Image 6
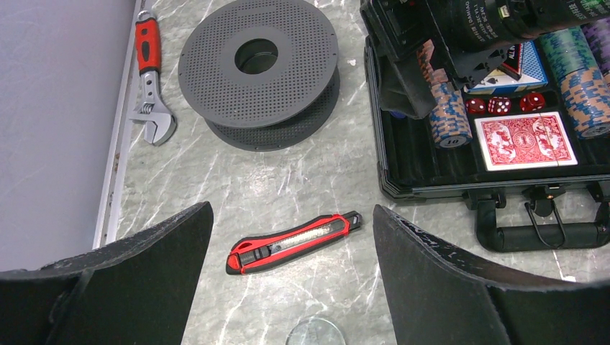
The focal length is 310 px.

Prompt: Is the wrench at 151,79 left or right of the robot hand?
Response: Left

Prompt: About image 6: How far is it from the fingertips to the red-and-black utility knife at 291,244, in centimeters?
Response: 20.6 cm

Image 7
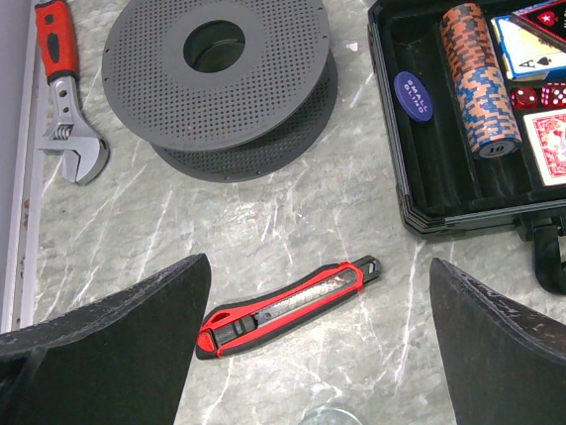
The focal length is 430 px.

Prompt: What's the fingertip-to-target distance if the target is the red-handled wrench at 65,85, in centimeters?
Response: 42.0 cm

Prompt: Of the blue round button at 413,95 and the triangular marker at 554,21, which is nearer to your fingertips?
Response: The blue round button

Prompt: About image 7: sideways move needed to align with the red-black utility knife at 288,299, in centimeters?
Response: 3.2 cm to the left

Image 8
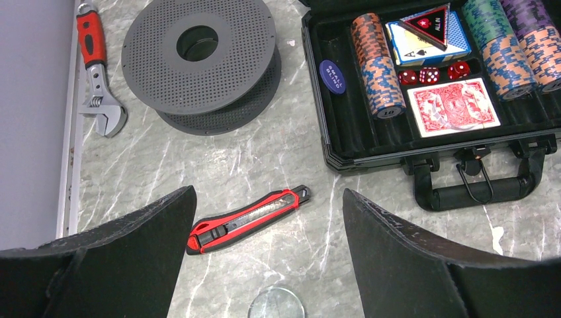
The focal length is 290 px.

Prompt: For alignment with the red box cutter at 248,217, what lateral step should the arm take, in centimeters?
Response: 3.2 cm to the left

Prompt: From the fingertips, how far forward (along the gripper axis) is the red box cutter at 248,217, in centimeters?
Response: 8.0 cm

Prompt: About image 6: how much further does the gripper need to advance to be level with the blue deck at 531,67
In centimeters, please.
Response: 25.2 cm

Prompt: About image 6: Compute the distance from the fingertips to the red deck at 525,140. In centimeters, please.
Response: 31.8 cm

